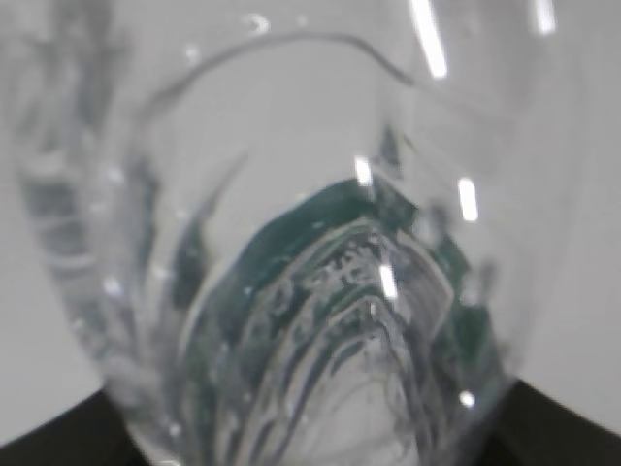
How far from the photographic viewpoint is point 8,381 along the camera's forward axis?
0.303 metres

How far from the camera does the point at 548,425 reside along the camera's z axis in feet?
0.219

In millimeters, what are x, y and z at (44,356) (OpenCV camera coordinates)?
(-180, 95, 322)

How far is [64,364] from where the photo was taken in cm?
33.8

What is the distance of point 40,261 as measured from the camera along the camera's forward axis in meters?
0.303

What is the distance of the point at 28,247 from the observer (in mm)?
295

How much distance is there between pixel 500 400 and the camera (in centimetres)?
7.4

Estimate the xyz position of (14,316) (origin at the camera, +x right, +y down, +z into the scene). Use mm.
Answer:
(-185, 63, 297)

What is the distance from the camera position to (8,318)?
0.964ft

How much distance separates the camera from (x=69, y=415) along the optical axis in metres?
0.071

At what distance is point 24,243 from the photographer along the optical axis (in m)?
0.292

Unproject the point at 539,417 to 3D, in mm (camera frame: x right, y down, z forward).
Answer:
(33, 29, 69)
